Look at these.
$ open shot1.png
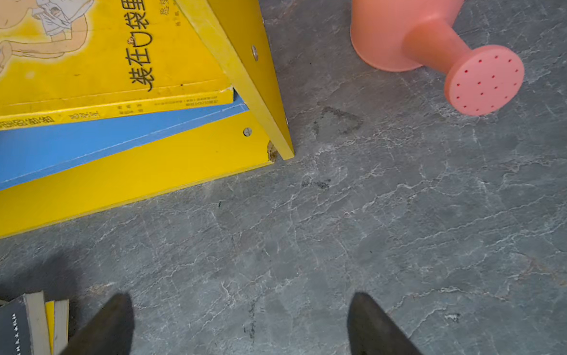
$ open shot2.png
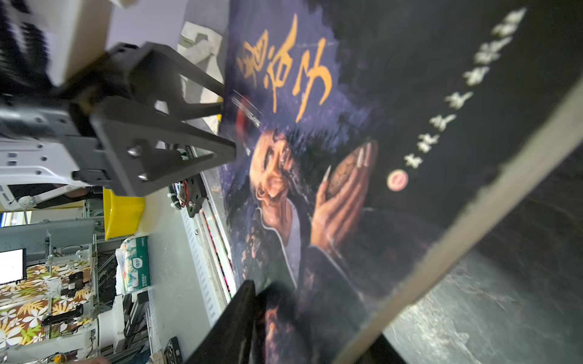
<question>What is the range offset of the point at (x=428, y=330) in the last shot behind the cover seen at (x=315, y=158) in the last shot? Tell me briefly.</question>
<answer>Just about 4.8 centimeters.</answer>
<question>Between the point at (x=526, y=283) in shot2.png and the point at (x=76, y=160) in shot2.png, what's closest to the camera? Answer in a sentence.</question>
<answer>That would be the point at (x=526, y=283) in shot2.png.</answer>
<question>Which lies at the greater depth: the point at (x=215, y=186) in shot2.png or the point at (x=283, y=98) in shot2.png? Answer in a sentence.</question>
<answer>The point at (x=215, y=186) in shot2.png is deeper.</answer>
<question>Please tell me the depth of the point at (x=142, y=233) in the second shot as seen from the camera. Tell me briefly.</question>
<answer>Approximately 68.1 centimeters.</answer>
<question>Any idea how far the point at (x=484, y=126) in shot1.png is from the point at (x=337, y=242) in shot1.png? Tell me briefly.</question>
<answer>Roughly 16.5 centimeters in a straight line.</answer>
